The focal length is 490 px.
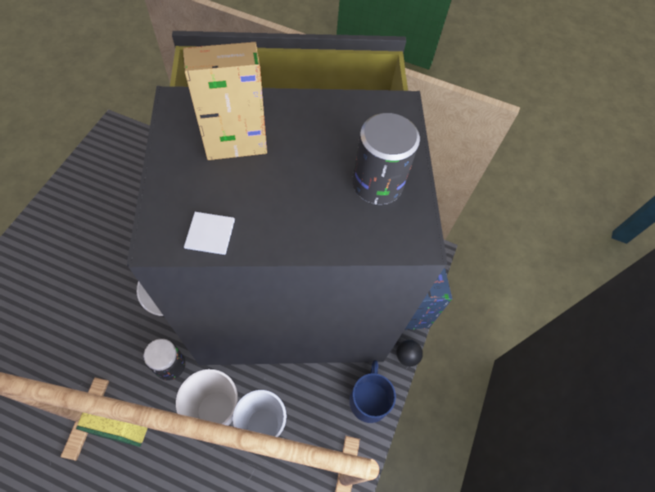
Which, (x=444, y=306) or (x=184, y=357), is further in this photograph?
(x=184, y=357)

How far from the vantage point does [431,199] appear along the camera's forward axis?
0.702 meters

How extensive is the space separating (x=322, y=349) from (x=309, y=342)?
6.1cm

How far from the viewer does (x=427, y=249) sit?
26.17 inches

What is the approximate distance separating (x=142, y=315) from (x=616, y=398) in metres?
1.000

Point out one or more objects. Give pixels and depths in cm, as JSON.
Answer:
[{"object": "jar", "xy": [164, 359], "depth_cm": 99.2}, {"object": "cup", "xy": [260, 413], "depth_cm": 78.3}, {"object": "mug", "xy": [372, 397], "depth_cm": 107.5}, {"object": "can", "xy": [384, 157], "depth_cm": 59.8}]

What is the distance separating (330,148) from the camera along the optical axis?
73.4 cm

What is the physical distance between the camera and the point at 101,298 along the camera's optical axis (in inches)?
45.08

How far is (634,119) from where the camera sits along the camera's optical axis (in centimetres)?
241.4

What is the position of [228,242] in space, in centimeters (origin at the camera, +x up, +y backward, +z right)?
(0.5, -65.0, -13.1)

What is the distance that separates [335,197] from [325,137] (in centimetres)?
10.7

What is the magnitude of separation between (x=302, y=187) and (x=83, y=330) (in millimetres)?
711

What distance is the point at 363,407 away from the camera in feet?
3.489

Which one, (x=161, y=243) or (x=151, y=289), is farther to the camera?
(x=151, y=289)

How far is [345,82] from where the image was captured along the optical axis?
929mm

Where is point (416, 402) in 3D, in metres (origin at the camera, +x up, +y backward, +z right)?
(-0.550, -1.737, 0.313)

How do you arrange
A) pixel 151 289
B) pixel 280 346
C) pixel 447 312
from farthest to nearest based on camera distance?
1. pixel 447 312
2. pixel 280 346
3. pixel 151 289

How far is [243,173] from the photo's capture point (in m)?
0.704
